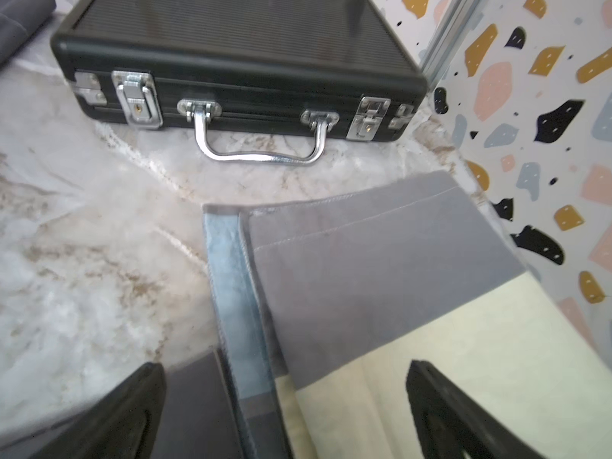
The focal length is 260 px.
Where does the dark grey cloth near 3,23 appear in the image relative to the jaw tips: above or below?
Above.
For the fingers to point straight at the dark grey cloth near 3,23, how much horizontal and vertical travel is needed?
270 mm left / 141 mm up.
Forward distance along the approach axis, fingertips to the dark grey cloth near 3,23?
Around 232 mm.
